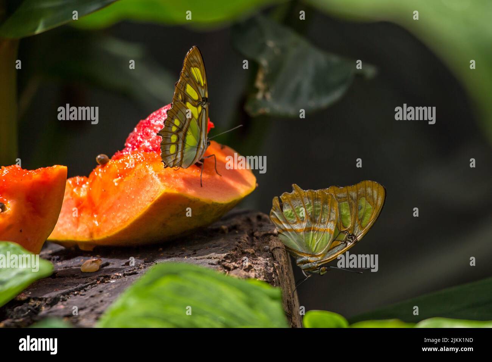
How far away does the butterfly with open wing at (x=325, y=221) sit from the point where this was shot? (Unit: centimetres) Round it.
Around 30 cm.
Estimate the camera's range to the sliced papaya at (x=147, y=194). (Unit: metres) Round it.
Approximately 0.30 m.
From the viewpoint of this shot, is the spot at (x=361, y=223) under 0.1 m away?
no
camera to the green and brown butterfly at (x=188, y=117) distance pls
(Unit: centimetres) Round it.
31 cm, roughly.
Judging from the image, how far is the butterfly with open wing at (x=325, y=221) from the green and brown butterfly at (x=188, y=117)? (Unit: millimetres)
I'd say 75 mm.
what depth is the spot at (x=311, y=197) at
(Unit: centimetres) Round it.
Around 30 cm.
